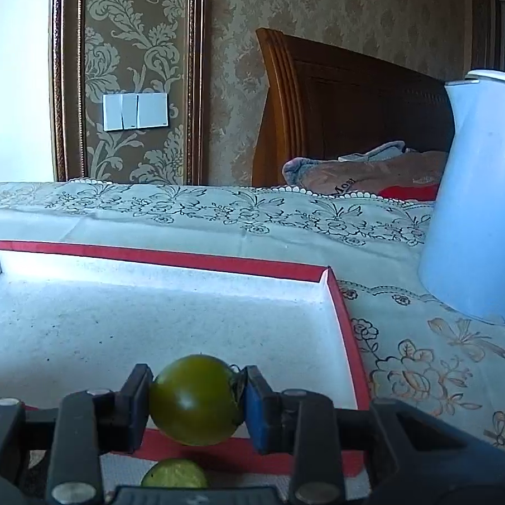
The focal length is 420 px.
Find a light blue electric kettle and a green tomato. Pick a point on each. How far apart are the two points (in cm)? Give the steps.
Light blue electric kettle: pixel (494, 237), depth ~ 30.8 cm
Green tomato: pixel (194, 396), depth ~ 12.1 cm
Gap across the image ~ 28.3 cm
Depth gap = 30.8 - 12.1 = 18.7 cm
Straight-line distance = sqrt(gap across the image**2 + depth gap**2) = sqrt(28.3**2 + 18.7**2) = 33.9 cm
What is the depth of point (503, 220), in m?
0.299
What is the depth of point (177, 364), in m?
0.131
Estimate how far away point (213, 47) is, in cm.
108.1
